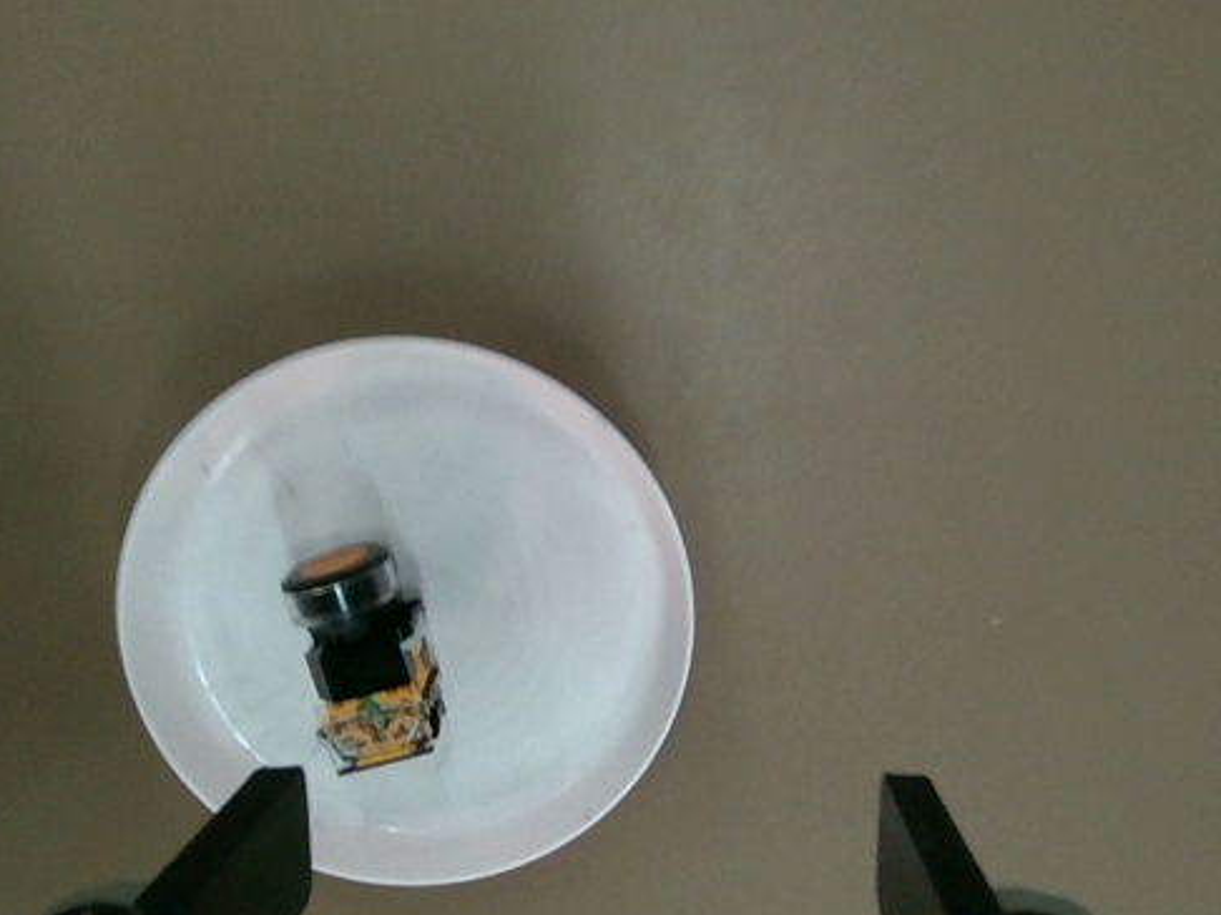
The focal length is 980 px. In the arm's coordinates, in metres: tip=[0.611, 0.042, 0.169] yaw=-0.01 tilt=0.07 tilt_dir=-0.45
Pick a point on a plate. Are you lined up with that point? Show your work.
Plate: at (548, 566)
Going straight down, the gripper lands at: (599, 555)
Offset right in the image ≈ -0.017 m
Offset up in the image ≈ -0.004 m
Image right, in the arm's axes = (cos(yaw), sin(yaw)) = (cos(-0.01), sin(-0.01)) = (1.000, -0.010)
Image up, in the arm's axes = (-sin(yaw), cos(yaw)) = (0.010, 1.000)
Move = offset right · image right + offset up · image up = -0.017 · (1.000, -0.010) + (-0.004) · (0.010, 1.000) = (-0.017, -0.004) m
Target = tip + move = (0.611, 0.042) + (-0.017, -0.004) = (0.594, 0.038) m
Length of the move = √((-0.017)² + (-0.004)²) = 0.017 m
Lined up (within 0.02 m)? 0.017 < 0.02, so yes
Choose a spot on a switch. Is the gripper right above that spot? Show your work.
Switch: at (360, 654)
Going straight down, the gripper lands at: (599, 555)
Offset right in the image ≈ -0.073 m
Offset up in the image ≈ -0.022 m
Image right, in the arm's axes = (cos(yaw), sin(yaw)) = (cos(-0.01), sin(-0.01)) = (1.000, -0.010)
Image up, in the arm's axes = (-sin(yaw), cos(yaw)) = (0.010, 1.000)
Move = offset right · image right + offset up · image up = -0.073 · (1.000, -0.010) + (-0.022) · (0.010, 1.000) = (-0.073, -0.021) m
Target = tip + move = (0.611, 0.042) + (-0.073, -0.021) = (0.538, 0.021) m
Length of the move = √((-0.073)² + (-0.021)²) = 0.076 m
Lined up (within 0.02 m)? 0.076 ≥ 0.02, so no
